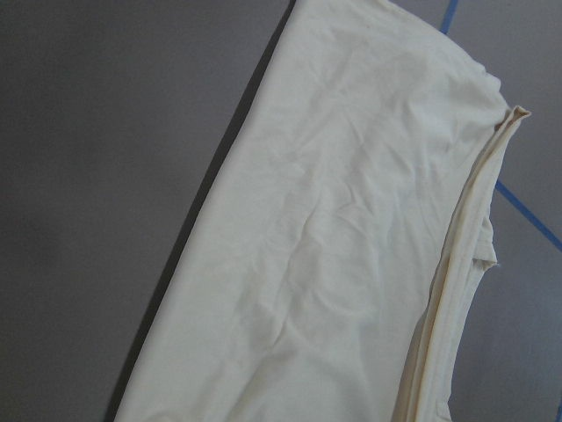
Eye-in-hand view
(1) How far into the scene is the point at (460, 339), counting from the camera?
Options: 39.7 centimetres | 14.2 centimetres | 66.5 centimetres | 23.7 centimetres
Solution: 39.7 centimetres
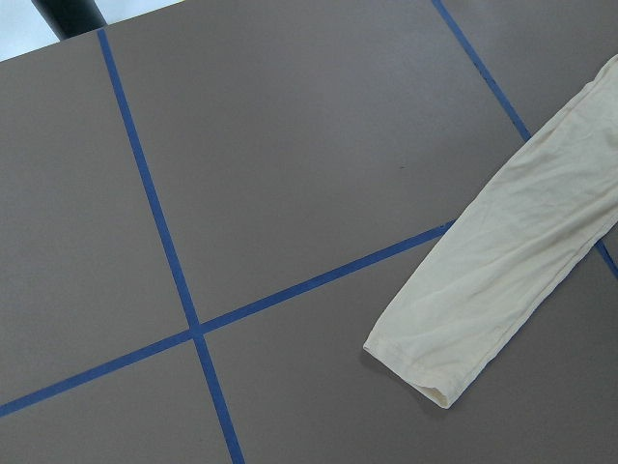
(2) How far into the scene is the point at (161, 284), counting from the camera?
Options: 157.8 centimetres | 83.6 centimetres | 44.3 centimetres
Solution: 44.3 centimetres
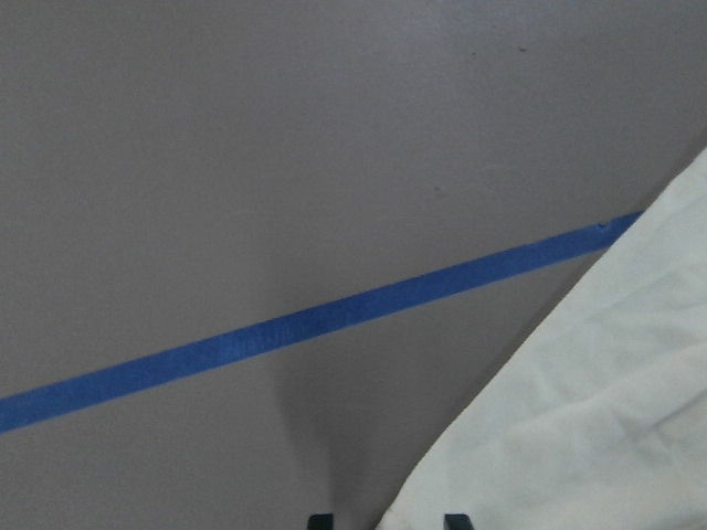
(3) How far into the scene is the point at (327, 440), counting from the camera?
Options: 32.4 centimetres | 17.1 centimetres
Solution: 17.1 centimetres
